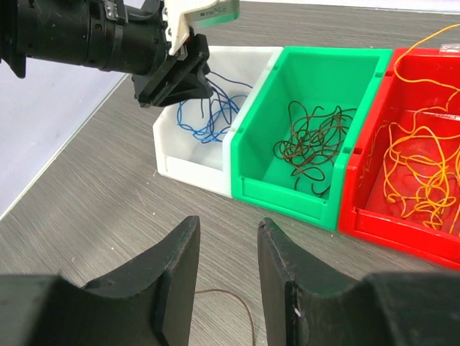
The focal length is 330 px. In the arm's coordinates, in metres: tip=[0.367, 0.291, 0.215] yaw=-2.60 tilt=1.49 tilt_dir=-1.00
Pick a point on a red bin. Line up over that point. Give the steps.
Red bin: at (373, 221)
Where the gripper would land: (309, 317)
Error right in the image ≈ 0.072 m
Error up in the image ≈ 0.062 m
Image right, in the arm's axes = (cos(yaw), sin(yaw)) = (cos(-2.60), sin(-2.60)) = (-0.857, -0.516)
Image up, in the arm's axes = (-sin(yaw), cos(yaw)) = (0.516, -0.857)
Move = error right × image right + error up × image up = 0.072 × (-0.857, -0.516) + 0.062 × (0.516, -0.857) = (-0.030, -0.090) m
Target = tip + move = (0.367, 0.291) + (-0.030, -0.090) = (0.337, 0.201) m
Length of the move = √((-0.030)² + (-0.090)²) = 0.095 m
Lined up to begin with (within 0.02 m)? 0.095 ≥ 0.02, so no
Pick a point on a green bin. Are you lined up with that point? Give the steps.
Green bin: at (324, 77)
Where the gripper would land: (309, 317)
Error right in the image ≈ 0.063 m
Error up in the image ≈ 0.247 m
Image right, in the arm's axes = (cos(yaw), sin(yaw)) = (cos(-2.60), sin(-2.60)) = (-0.857, -0.516)
Image up, in the arm's axes = (-sin(yaw), cos(yaw)) = (0.516, -0.857)
Move = error right × image right + error up × image up = 0.063 × (-0.857, -0.516) + 0.247 × (0.516, -0.857) = (0.073, -0.244) m
Target = tip + move = (0.367, 0.291) + (0.073, -0.244) = (0.440, 0.047) m
Length of the move = √(0.073² + (-0.244)²) = 0.255 m
Lined up (within 0.02 m)? 0.255 ≥ 0.02, so no
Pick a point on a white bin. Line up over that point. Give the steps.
White bin: at (180, 165)
Where the gripper would land: (309, 317)
Error right in the image ≈ -0.125 m
Error up in the image ≈ 0.179 m
Image right, in the arm's axes = (cos(yaw), sin(yaw)) = (cos(-2.60), sin(-2.60)) = (-0.857, -0.516)
Image up, in the arm's axes = (-sin(yaw), cos(yaw)) = (0.516, -0.857)
Move = error right × image right + error up × image up = -0.125 × (-0.857, -0.516) + 0.179 × (0.516, -0.857) = (0.199, -0.089) m
Target = tip + move = (0.367, 0.291) + (0.199, -0.089) = (0.566, 0.202) m
Length of the move = √(0.199² + (-0.089)²) = 0.218 m
Lined up to begin with (within 0.02 m)? 0.218 ≥ 0.02, so no
